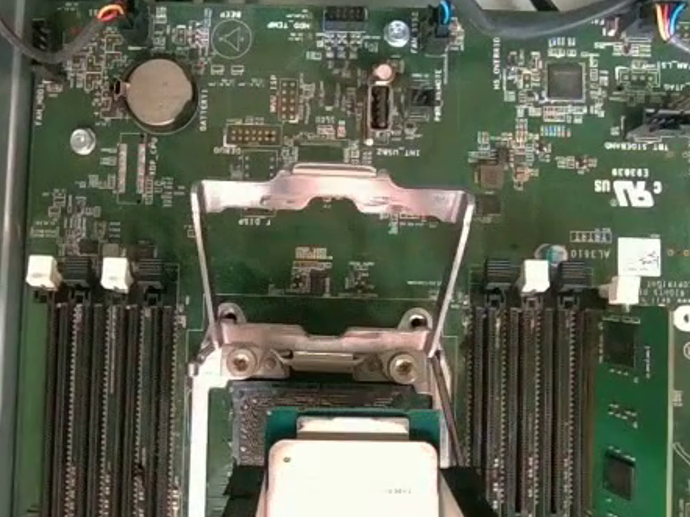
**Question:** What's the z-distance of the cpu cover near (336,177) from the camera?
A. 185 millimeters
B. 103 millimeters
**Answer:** A

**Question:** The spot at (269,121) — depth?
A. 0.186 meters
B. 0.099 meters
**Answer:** A

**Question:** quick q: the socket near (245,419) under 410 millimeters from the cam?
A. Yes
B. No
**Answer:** A

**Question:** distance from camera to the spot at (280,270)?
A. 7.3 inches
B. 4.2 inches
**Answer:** A

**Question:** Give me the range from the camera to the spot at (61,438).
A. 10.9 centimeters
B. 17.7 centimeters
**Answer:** B

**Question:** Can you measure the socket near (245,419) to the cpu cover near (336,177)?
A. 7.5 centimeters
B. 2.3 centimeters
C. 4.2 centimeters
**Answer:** A

